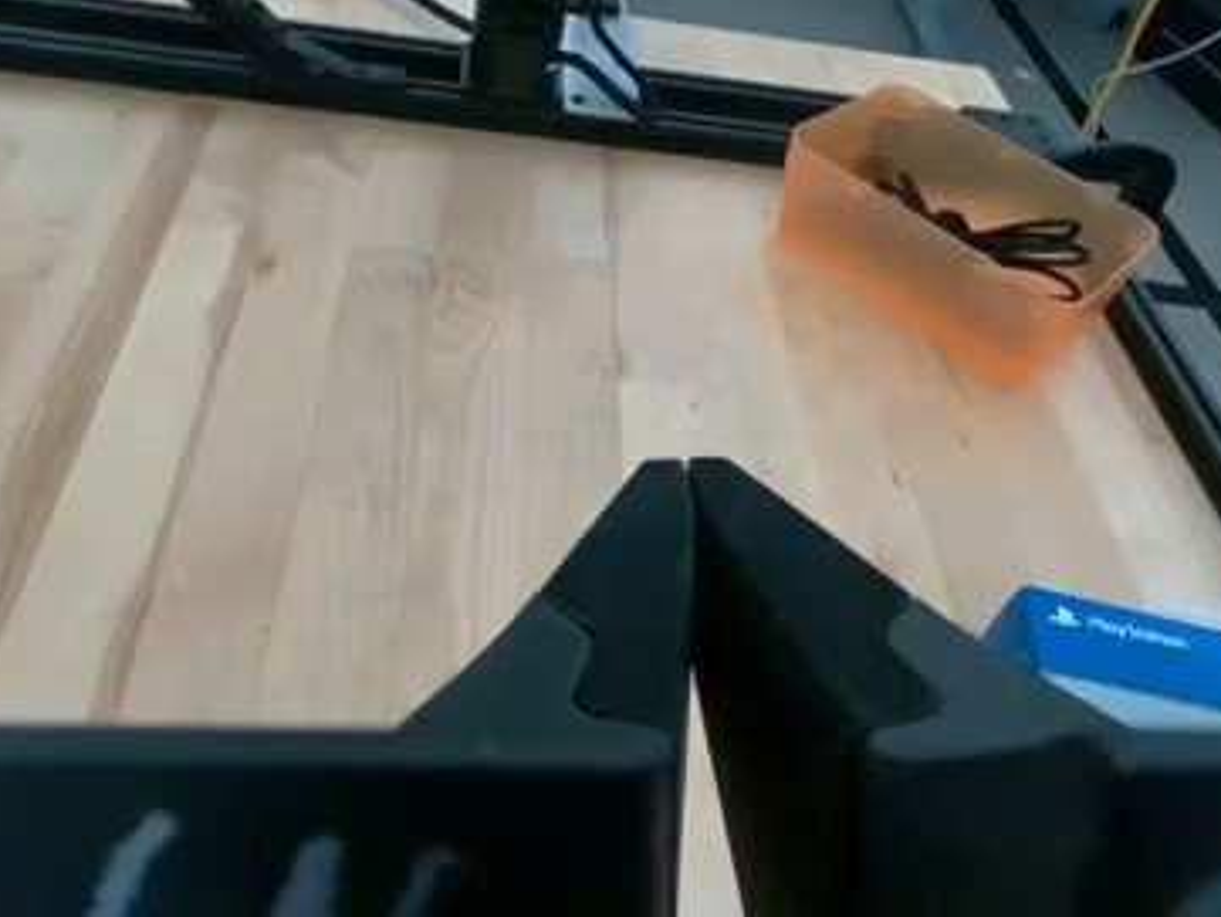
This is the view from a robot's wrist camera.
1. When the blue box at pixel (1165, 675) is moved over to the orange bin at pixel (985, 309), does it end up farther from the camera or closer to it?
Farther
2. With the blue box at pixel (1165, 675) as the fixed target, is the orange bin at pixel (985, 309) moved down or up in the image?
Down
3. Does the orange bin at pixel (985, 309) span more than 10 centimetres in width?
Yes
